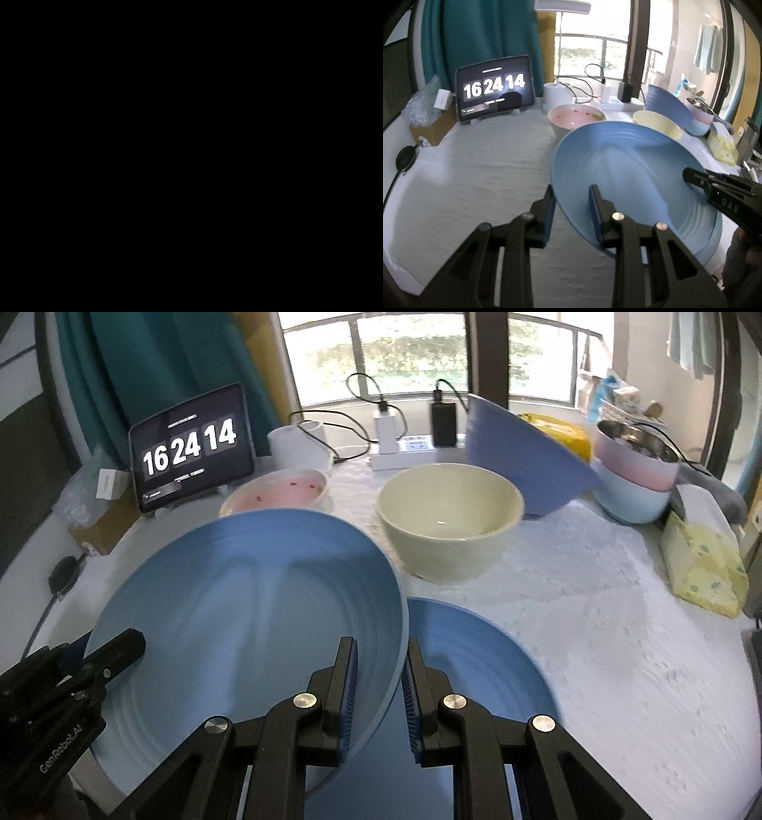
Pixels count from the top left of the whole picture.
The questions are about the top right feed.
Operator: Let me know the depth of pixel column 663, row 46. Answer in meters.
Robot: 1.447 meters
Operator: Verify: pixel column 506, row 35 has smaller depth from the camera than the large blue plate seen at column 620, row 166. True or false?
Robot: False
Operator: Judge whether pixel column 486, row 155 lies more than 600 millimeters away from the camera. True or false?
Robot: False
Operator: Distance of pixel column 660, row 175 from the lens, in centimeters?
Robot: 15.4 centimeters
